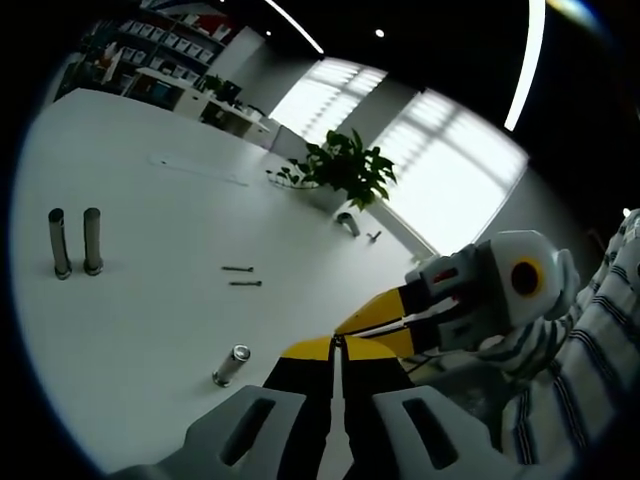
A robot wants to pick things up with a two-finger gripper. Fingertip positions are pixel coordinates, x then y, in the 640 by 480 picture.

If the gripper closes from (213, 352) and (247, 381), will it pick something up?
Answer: Yes

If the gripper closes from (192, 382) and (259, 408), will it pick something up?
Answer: No

